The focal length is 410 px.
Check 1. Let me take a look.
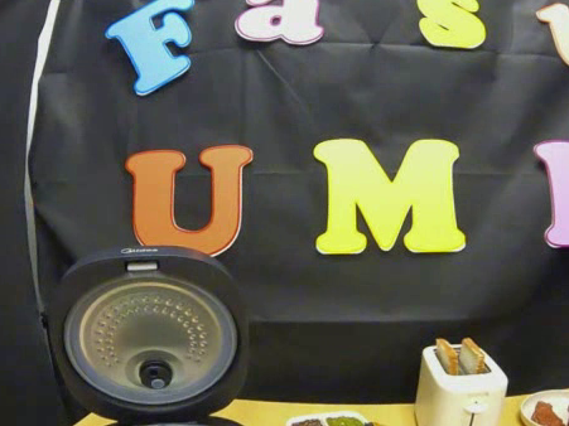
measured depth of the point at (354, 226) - 86.2 cm
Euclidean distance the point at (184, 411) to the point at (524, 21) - 122.7 cm
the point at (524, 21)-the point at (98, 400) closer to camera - the point at (98, 400)
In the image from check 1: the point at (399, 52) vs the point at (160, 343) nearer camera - the point at (160, 343)
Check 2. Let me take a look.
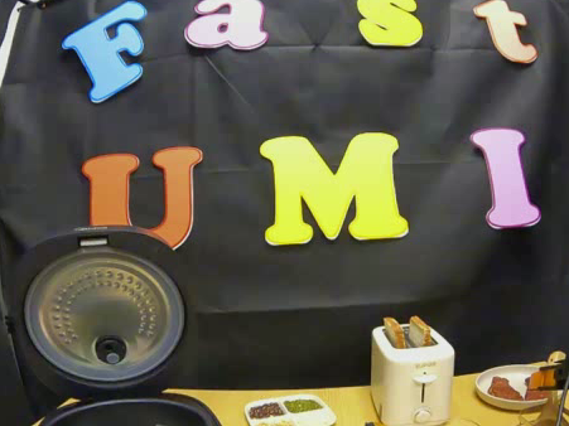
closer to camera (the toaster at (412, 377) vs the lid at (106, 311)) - the lid
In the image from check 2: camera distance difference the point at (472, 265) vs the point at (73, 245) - 46.6 cm
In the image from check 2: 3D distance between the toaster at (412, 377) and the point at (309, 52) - 87.3 cm
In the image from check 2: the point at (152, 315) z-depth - 43.8 cm
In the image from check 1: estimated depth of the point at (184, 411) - 39.7 cm
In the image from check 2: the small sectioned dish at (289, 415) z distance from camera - 61.5 cm
